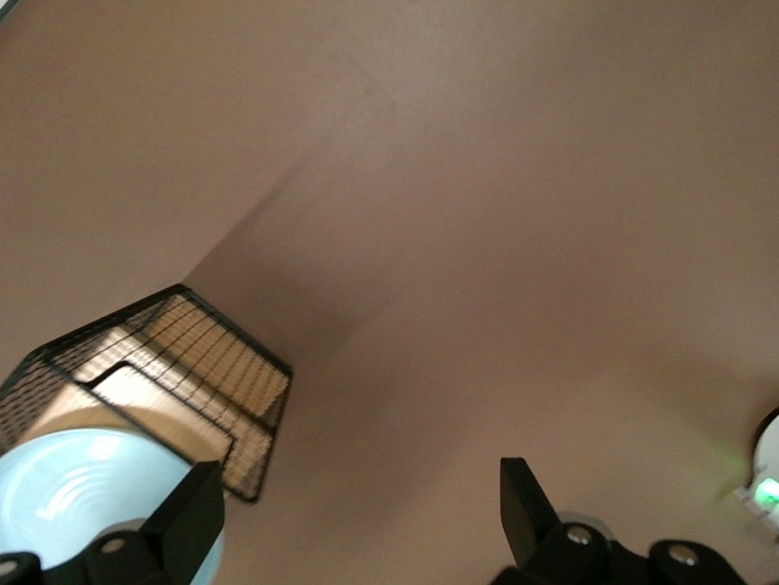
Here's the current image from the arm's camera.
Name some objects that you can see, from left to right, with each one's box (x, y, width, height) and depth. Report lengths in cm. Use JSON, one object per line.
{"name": "light blue plate", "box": [0, 429, 224, 156], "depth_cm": 35.8}
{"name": "black wire basket", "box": [0, 284, 292, 219], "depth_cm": 36.1}

